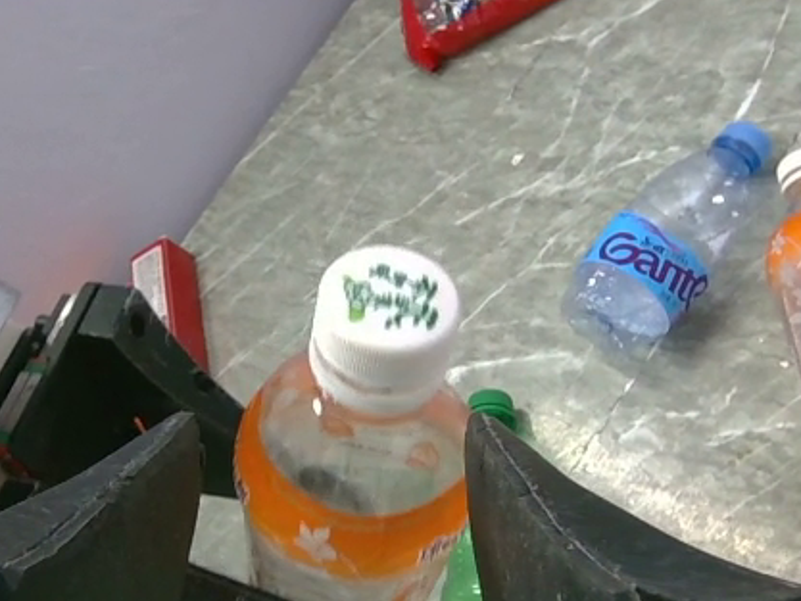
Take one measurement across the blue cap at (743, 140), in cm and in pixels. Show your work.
Real span ≈ 3.2 cm
Opposite edges: (724, 126), (767, 159)
Span in the image = √((767 - 724)² + (159 - 126)²) = 54 px
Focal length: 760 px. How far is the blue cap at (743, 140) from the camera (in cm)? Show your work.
Depth = focal length · real span / span in the image = 760 · 3.2 / 54 = 45.0 cm
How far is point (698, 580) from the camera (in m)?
0.069
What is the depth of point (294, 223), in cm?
71.0
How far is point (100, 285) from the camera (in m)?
0.233
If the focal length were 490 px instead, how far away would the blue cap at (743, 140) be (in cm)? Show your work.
Depth = focal length · real span / span in the image = 490 · 3.2 / 54 = 29.0 cm
